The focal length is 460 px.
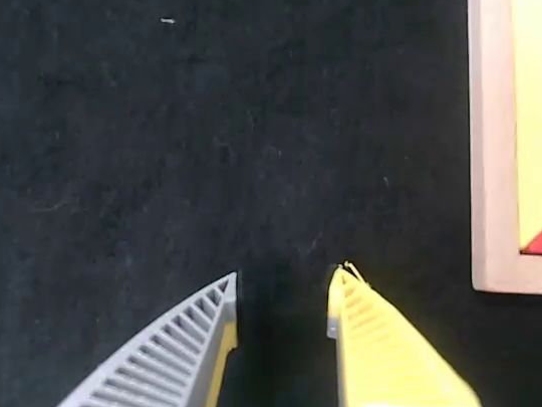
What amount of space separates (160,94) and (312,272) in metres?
0.071

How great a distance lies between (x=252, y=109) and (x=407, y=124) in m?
0.047

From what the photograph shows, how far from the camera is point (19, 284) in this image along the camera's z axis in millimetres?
134

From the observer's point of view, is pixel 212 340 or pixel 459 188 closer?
pixel 212 340

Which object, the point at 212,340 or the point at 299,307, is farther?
the point at 299,307

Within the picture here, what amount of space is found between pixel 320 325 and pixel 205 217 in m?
0.046

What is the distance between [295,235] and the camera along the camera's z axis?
135 millimetres

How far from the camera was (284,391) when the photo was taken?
13.2cm

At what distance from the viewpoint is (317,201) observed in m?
0.136

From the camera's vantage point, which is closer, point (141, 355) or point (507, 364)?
point (141, 355)

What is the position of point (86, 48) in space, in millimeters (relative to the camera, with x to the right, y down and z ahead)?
(-56, -47, 140)

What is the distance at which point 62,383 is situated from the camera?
13.2 cm

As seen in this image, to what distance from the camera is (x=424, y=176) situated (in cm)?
13.7

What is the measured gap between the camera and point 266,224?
136mm

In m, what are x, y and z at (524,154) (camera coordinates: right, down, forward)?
(0.074, -0.014, 0.135)

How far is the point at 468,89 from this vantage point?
0.456ft

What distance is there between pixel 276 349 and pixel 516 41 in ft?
0.380

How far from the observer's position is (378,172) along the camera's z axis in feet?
0.450

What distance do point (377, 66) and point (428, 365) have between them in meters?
0.088

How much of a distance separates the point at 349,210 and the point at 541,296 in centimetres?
6.1

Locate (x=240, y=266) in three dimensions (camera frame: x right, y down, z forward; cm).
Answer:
(-0.9, 1.9, 13.4)
